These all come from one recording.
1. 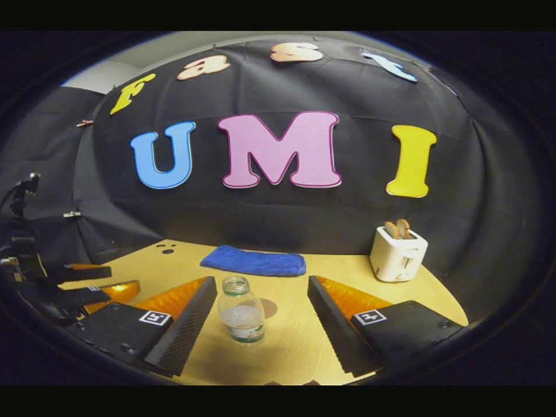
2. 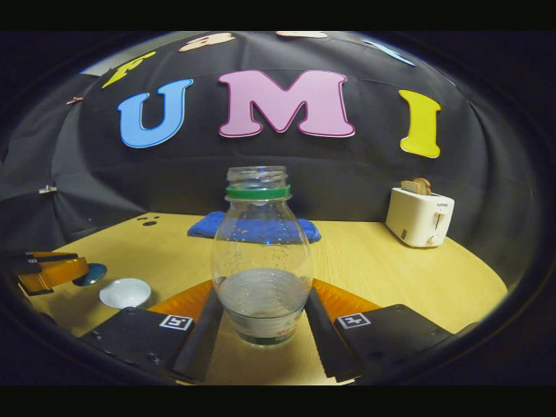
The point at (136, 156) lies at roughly 59 cm from the camera.
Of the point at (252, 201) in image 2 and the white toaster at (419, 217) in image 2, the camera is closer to the point at (252, 201) in image 2.
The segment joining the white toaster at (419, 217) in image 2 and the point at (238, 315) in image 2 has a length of 54 cm.
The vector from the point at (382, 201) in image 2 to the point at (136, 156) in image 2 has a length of 98 cm.
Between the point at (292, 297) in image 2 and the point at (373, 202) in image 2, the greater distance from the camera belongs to the point at (373, 202) in image 2.
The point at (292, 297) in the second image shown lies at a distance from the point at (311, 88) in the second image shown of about 68 cm.
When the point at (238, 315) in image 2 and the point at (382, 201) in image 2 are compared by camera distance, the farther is the point at (382, 201) in image 2.
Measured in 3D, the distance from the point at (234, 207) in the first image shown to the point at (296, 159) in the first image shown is 31 cm.
